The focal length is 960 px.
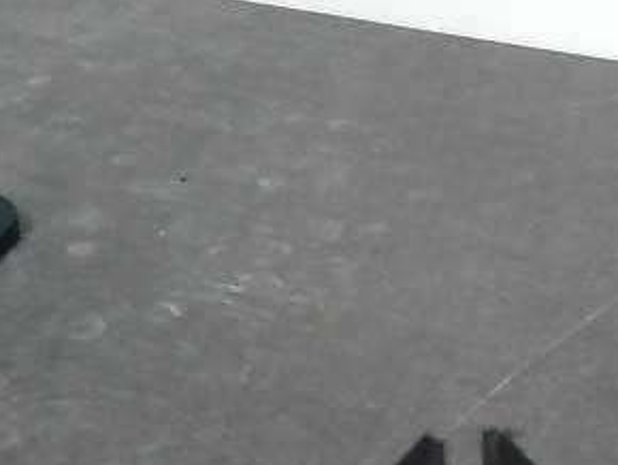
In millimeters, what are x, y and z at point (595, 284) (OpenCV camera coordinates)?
(129, 24, 423)

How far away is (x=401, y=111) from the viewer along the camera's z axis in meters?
0.582

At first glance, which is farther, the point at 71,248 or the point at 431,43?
the point at 431,43

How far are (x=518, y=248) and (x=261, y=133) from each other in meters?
0.166

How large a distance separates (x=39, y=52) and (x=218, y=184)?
19.5 centimetres

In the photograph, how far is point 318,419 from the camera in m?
0.336

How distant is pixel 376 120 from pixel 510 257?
0.158m

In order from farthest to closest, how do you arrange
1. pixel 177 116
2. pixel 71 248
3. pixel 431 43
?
pixel 431 43, pixel 177 116, pixel 71 248

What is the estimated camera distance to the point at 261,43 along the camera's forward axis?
26.14 inches

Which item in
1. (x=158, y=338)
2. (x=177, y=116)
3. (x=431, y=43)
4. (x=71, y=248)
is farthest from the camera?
(x=431, y=43)

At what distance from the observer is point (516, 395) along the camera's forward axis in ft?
1.157

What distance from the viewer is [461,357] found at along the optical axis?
1.217ft

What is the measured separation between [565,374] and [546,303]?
49 millimetres

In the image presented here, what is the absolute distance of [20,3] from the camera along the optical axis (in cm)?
69.0

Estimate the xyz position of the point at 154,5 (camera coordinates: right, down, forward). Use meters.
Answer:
(-0.108, -0.161, 0.712)

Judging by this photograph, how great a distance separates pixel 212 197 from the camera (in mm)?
471

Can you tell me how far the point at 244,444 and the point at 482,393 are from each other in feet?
0.294

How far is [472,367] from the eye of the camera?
366 mm

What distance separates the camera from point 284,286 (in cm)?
40.7

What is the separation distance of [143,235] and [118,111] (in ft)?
0.435

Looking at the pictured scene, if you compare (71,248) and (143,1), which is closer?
(71,248)

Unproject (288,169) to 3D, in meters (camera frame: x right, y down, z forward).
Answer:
(-0.010, -0.032, 0.502)
